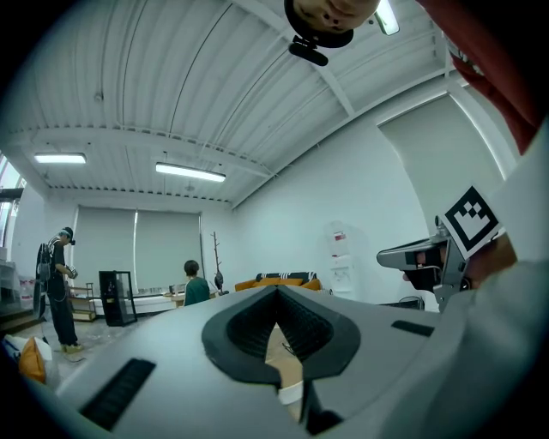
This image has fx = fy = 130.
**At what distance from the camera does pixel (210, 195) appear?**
3.333 m

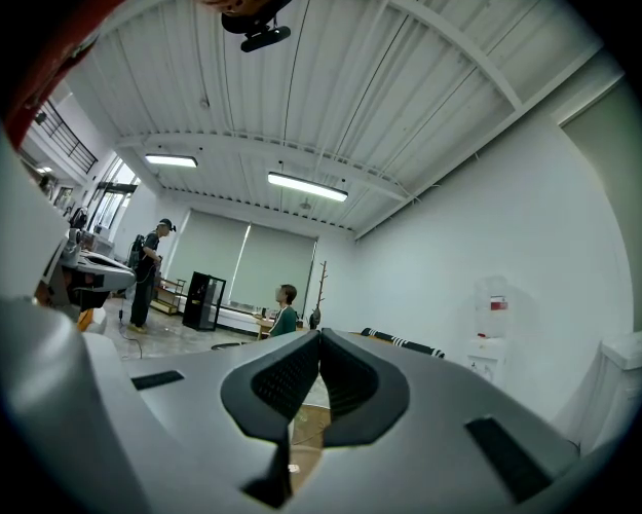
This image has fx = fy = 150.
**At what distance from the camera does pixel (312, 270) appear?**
3.563 m

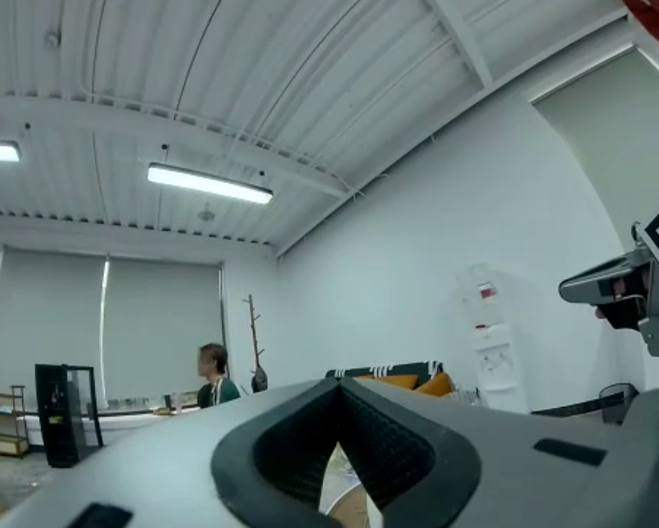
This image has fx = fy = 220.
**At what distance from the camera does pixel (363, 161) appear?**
2.415 m

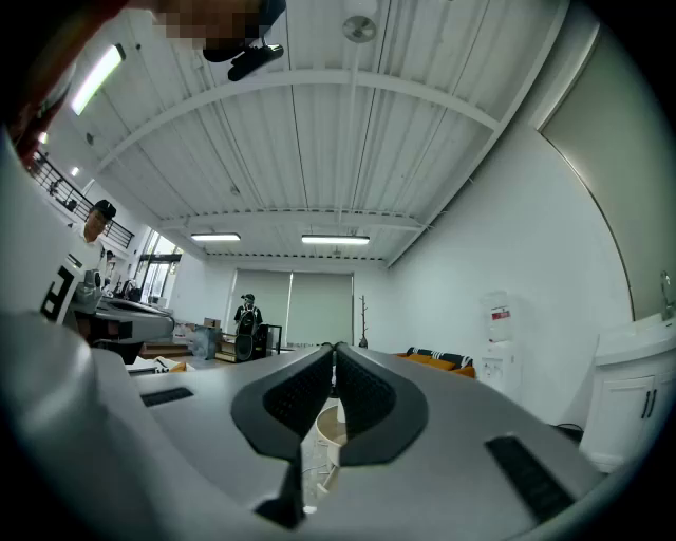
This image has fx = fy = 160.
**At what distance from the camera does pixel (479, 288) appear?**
1.480 m

